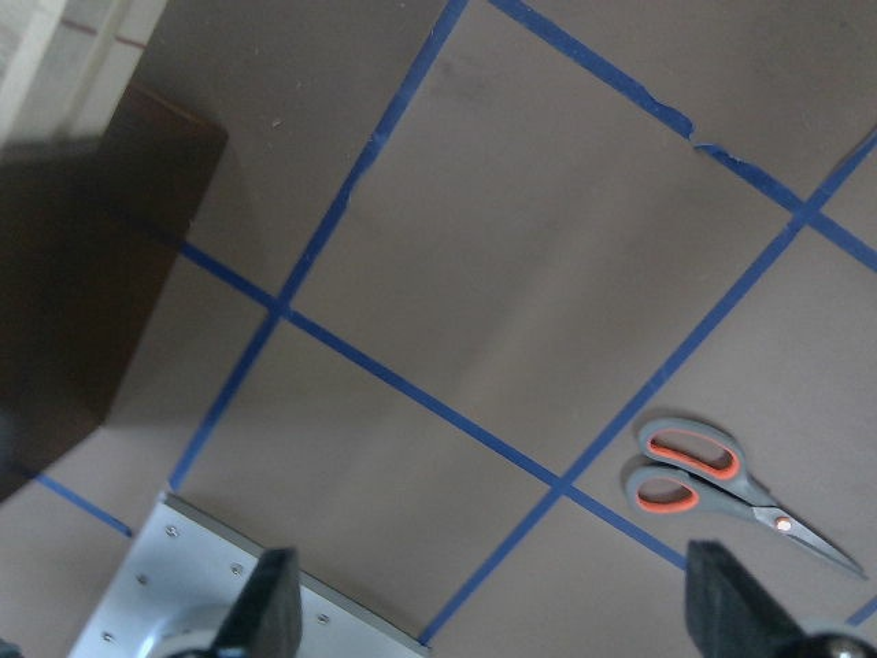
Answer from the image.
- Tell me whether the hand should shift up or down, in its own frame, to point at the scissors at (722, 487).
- Down
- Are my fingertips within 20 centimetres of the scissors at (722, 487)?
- No
